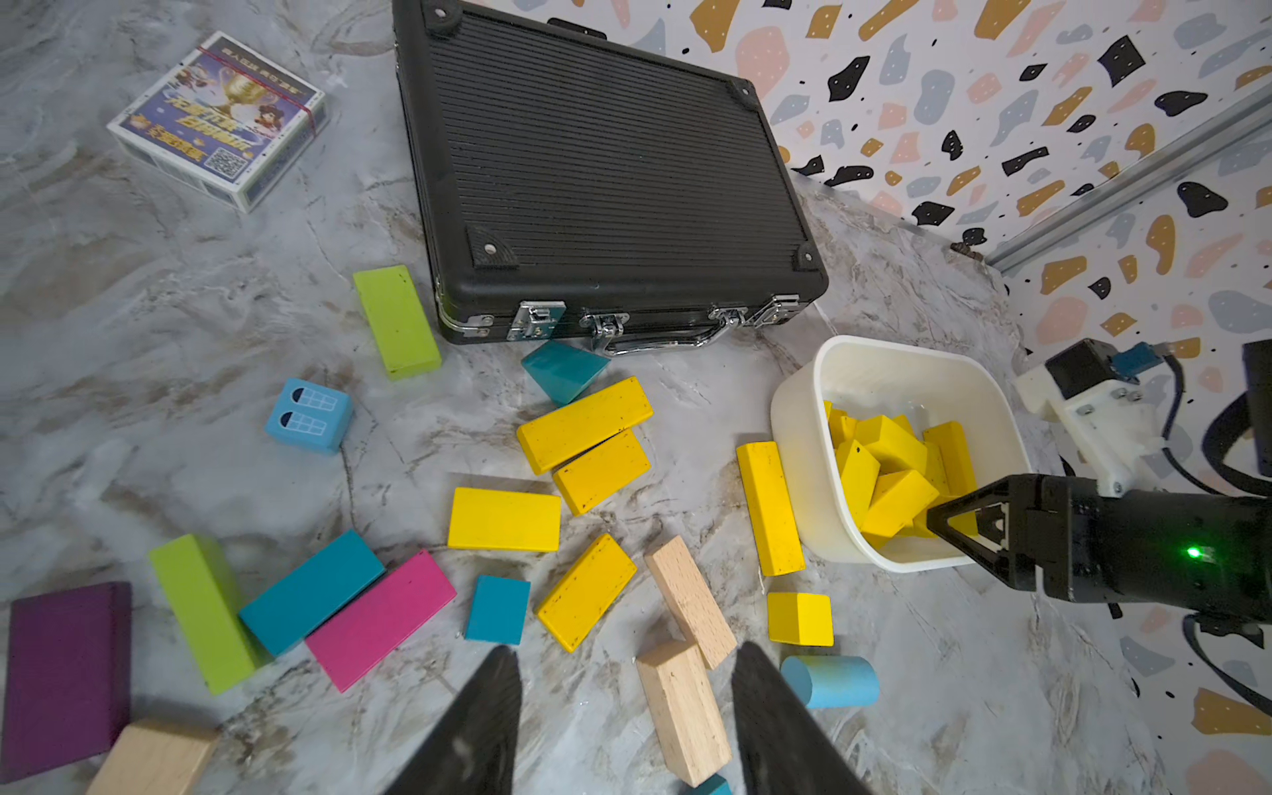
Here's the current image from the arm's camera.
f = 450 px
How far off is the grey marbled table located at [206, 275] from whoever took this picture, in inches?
Roughly 9.4 in
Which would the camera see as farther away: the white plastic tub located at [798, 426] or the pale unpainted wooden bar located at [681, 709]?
The white plastic tub
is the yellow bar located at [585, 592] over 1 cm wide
Yes
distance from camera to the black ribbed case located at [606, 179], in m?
Roughly 0.294 m
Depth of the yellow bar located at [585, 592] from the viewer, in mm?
Roughly 256 mm
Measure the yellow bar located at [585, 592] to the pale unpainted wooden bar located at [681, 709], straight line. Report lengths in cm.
Roughly 7.7 cm
